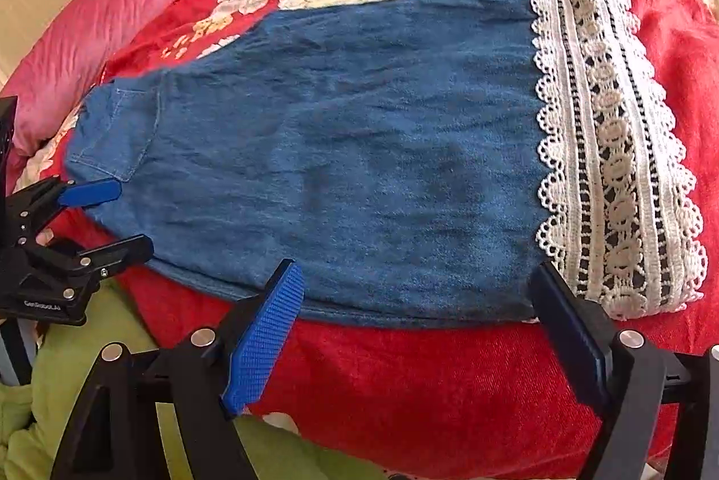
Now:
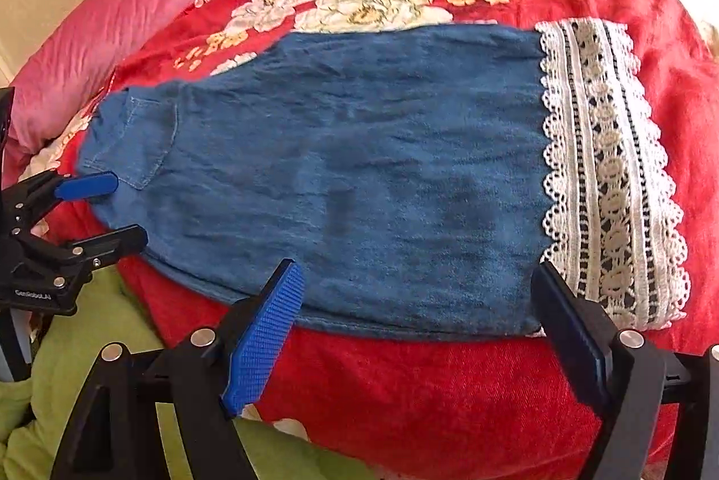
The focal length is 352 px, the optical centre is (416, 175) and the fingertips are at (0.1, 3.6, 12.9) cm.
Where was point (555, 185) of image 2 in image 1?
[551, 150]
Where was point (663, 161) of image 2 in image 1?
[671, 123]
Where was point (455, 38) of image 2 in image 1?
[441, 3]
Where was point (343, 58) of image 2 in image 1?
[325, 30]
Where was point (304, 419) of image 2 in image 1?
[293, 414]
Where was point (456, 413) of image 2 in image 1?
[447, 409]
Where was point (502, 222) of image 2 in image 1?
[492, 193]
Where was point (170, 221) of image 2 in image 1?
[152, 210]
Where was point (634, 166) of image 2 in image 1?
[639, 128]
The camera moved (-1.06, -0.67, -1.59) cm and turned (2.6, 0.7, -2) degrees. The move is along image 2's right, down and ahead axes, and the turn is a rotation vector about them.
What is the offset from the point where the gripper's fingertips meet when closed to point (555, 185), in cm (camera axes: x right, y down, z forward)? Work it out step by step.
In image 1: (551, 150)
Lens distortion: small
With the camera's turn undone = (551, 150) rotated by (-2.6, -0.7, 2) degrees = (546, 171)
Shift in y = 171 - 185 = -14 px
Pixels from centre = 171 - 175 = -4 px
Depth = (focal length * move down - pixels from centre * move ahead) / shift = (352 * (-0.67) - (-4) * (-1.59)) / (-14) = (-235.84 - 6.36) / (-14) = -242.2 / (-14) = 17.3 cm
Right of the camera ~ 7.2 cm
Down from the camera ~ 0.5 cm
Offset = (right, down, depth) - fingertips = (7.2, 0.5, 17.3) - (0.1, 3.6, 12.9) = (7.1, -3.1, 4.4) cm
Between the fingers? no
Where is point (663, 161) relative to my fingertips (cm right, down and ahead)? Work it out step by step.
In image 1: (671, 123)
Lens distortion: too large to triangulate
Depth ~ 14.8 cm
Right of the camera ~ 12.7 cm
Down from the camera ~ -0.7 cm
Offset = (right, down, depth) - fingertips = (12.7, -0.7, 14.8) - (0.1, 3.6, 12.9) = (12.6, -4.3, 1.9) cm
Between the fingers? no
